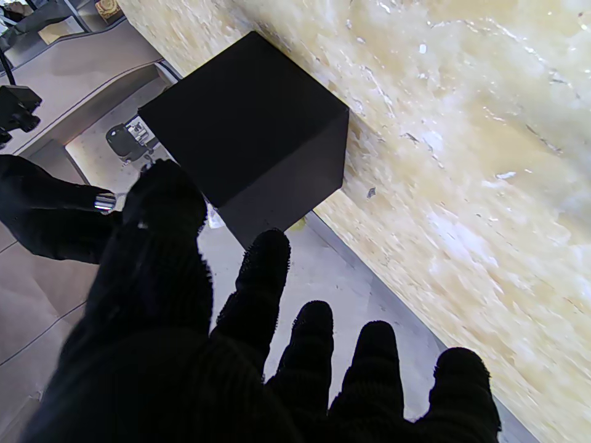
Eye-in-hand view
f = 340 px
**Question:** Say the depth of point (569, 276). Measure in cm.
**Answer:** 22.4

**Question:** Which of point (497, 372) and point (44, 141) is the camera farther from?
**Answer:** point (44, 141)

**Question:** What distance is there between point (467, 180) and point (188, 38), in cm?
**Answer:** 50.1

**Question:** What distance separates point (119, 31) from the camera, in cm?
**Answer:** 96.0

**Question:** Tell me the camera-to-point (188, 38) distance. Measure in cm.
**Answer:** 54.3

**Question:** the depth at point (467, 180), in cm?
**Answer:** 24.3

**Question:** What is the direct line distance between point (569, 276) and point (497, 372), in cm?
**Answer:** 25.3

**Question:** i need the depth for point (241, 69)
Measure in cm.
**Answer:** 32.9

